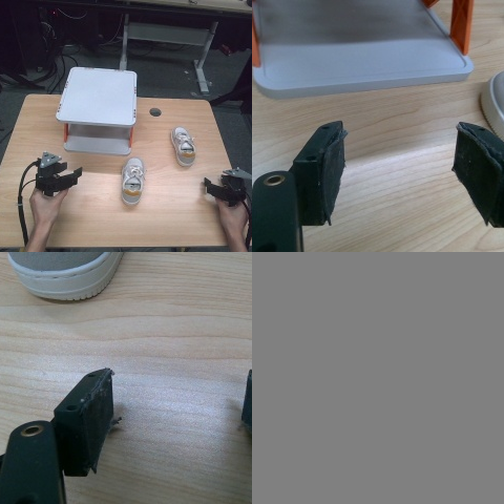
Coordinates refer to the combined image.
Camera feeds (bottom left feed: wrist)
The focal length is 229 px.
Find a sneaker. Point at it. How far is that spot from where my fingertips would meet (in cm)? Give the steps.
Where the fingertips would meet: at (178, 391), depth ≈ 11.2 cm
Sneaker: at (64, 270), depth ≈ 12.0 cm
Forward = object depth - fingertip depth = 12.0 - 11.2 = 0.8 cm
Right of the fingertips ≈ -5.9 cm
Down from the fingertips ≈ -6.3 cm
Distance = √(forward² + right² + down²) = √(0.8² + (-5.9)² + (-6.3)²) = 8.7 cm
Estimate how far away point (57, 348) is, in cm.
12.5
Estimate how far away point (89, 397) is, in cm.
6.9
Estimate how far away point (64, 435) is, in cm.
6.4
